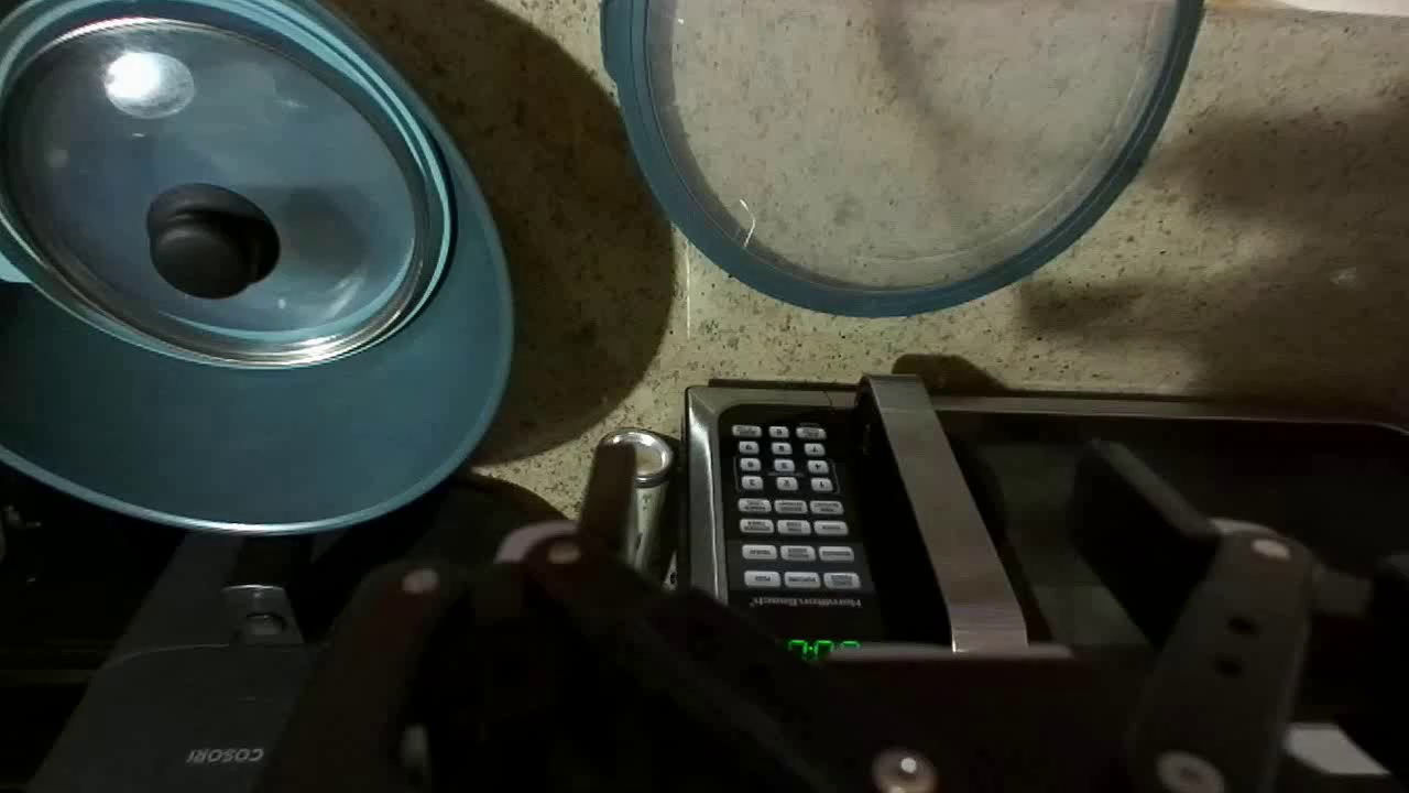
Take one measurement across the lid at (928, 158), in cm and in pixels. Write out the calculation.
Physical span: about 27.7 cm
Endpoints: (637, 158), (1142, 158)
Apparent span = 1142 - 637 = 505 px
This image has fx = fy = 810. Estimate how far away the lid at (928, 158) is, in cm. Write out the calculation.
Depth = focal length * physical span / apparent span = 810 * 27.7 / 505 = 44.4 cm
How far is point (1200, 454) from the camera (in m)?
0.510
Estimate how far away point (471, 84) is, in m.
0.426
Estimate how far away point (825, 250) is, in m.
0.481
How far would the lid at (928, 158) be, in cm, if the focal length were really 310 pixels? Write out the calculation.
Depth = focal length * physical span / apparent span = 310 * 27.7 / 505 = 17.0 cm
